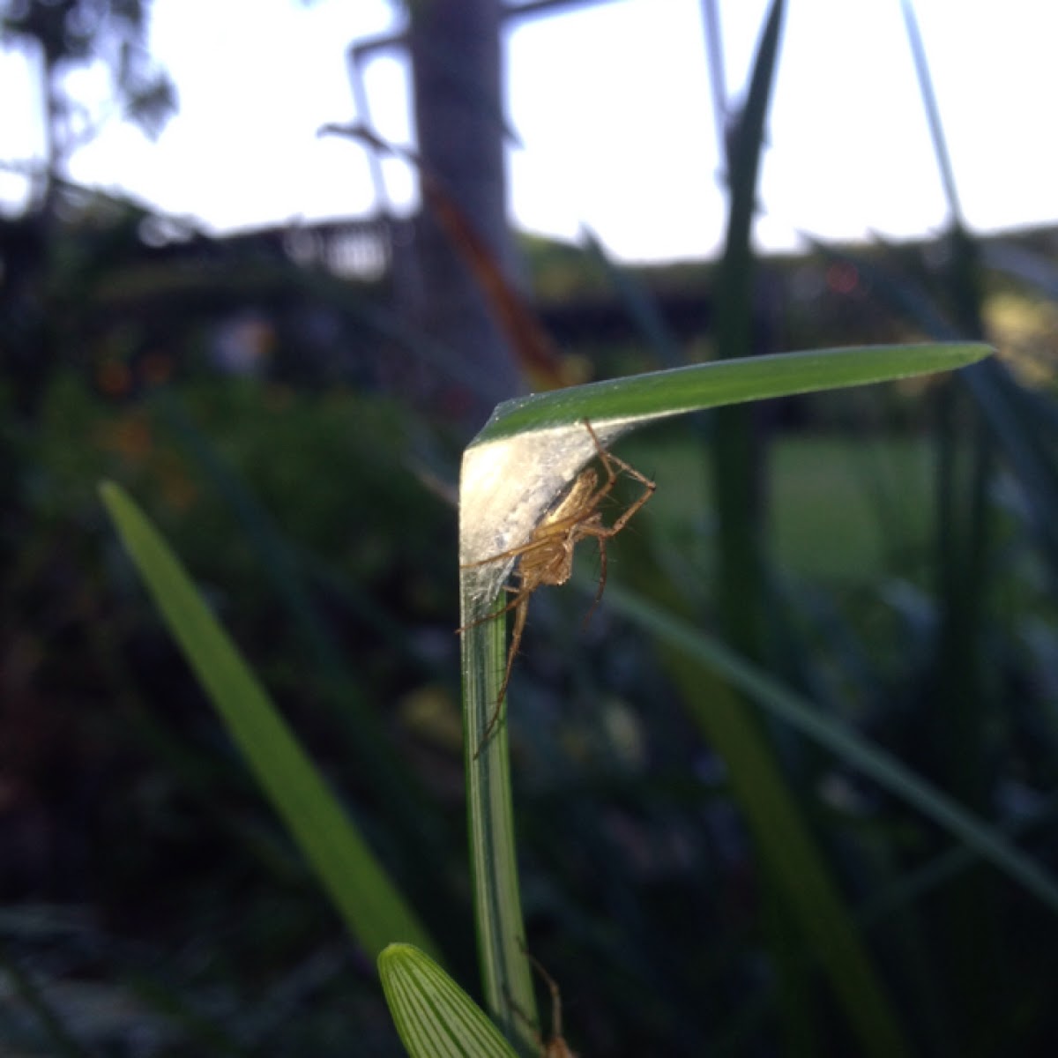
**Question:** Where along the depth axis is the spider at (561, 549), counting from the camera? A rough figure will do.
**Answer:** ~13 centimetres.

